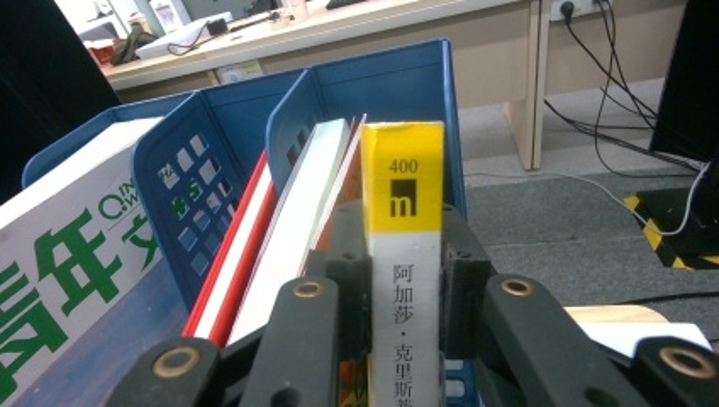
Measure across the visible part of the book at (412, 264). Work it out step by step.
Real size: about 1.5 cm
Endpoints: (372, 264), (440, 264)
Size in pixels = 440 - 372 = 68 px
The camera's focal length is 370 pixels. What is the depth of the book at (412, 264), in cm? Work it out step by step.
Depth = focal length * real size / size in pixels = 370 * 1.5 / 68 = 8.2 cm
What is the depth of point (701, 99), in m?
1.038
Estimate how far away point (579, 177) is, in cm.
147.3
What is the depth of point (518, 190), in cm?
149.6
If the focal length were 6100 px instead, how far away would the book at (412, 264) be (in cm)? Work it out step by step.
Depth = focal length * real size / size in pixels = 6100 * 1.5 / 68 = 134.6 cm
